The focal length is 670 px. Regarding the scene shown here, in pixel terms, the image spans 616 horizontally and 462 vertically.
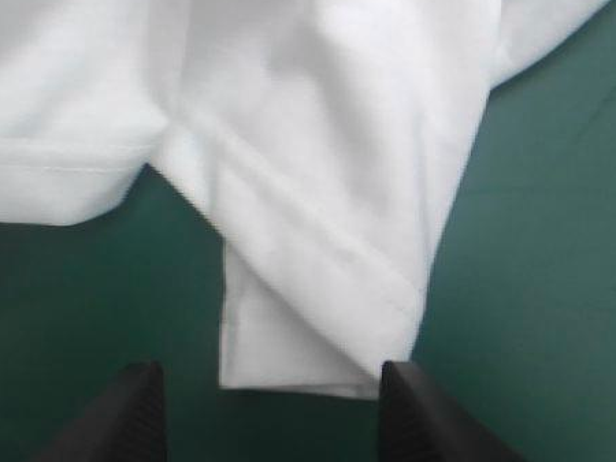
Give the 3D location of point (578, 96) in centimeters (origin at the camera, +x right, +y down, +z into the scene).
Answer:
(6.5, -3.2, 16.9)

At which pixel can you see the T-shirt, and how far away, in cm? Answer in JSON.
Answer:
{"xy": [289, 334], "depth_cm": 16.9}

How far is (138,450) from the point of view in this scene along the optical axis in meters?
0.100

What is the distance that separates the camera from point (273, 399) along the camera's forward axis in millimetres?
168

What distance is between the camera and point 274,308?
170mm

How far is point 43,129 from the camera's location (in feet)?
0.552

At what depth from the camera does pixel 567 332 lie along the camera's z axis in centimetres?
16.2

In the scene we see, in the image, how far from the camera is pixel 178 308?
174mm

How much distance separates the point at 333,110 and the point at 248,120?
2.3 cm

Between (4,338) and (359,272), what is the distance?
9.8cm

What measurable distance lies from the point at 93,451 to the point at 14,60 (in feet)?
0.385

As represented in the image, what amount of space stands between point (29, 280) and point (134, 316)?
3.2 centimetres

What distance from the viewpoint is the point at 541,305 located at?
0.538ft

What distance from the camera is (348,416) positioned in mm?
165

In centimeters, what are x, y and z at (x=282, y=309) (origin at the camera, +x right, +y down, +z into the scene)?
(-0.6, 2.0, 16.9)
